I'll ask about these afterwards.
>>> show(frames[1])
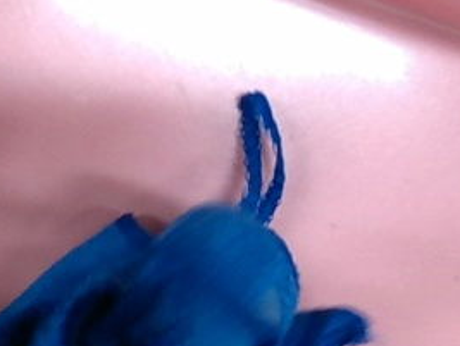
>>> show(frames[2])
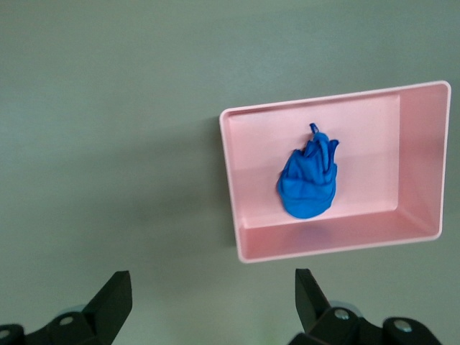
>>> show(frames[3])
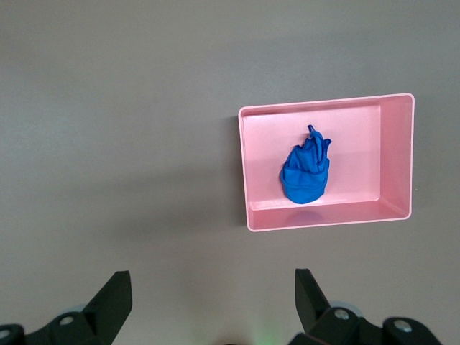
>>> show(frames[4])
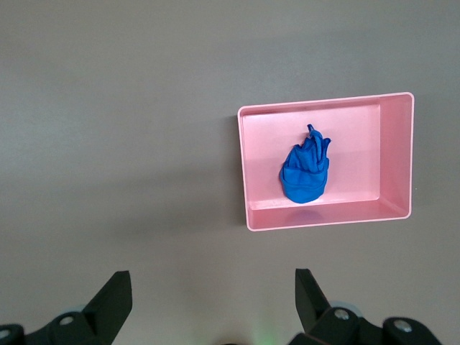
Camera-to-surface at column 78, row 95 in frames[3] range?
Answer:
59.7 cm
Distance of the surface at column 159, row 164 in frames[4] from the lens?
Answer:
62.2 cm
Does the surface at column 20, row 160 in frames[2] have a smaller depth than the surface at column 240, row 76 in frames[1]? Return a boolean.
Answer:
false
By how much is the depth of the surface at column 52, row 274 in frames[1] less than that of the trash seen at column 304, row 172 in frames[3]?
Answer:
42.2 cm
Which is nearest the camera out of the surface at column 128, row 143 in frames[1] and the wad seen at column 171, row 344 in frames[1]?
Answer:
the wad seen at column 171, row 344 in frames[1]
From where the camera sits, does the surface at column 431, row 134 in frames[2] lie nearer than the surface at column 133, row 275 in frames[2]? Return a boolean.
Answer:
true
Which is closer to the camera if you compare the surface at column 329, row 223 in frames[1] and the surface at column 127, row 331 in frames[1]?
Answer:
the surface at column 127, row 331 in frames[1]
